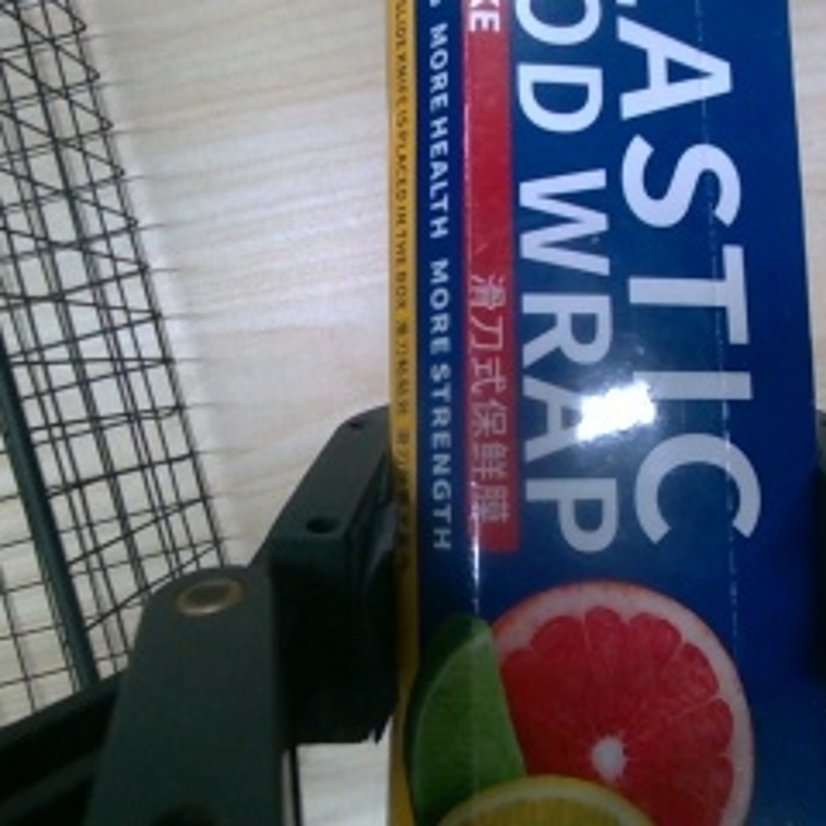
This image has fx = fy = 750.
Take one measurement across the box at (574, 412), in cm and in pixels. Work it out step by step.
Physical size ≈ 4.8 cm
Edges: (394, 412), (813, 412)
Apparent size = 813 - 394 = 419 px
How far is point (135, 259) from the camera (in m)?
0.207
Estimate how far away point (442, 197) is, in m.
0.086
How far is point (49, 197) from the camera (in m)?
0.205
